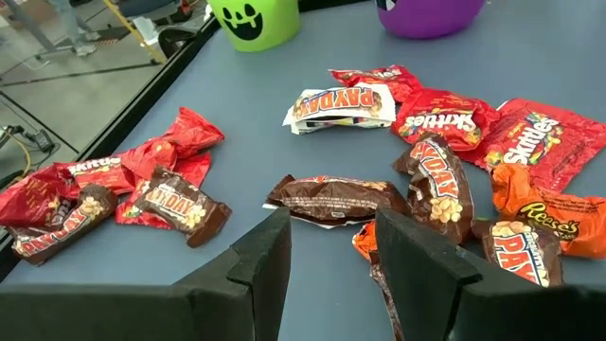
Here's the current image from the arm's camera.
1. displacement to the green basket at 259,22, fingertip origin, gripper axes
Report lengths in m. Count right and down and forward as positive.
-0.072, -0.106, 0.358
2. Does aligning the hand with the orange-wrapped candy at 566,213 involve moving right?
yes
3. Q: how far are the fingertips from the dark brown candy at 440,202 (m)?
0.094
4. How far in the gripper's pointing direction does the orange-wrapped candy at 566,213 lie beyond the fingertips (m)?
0.054
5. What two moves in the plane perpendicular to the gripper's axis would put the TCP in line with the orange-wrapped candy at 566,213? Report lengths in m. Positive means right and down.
0.134, 0.022
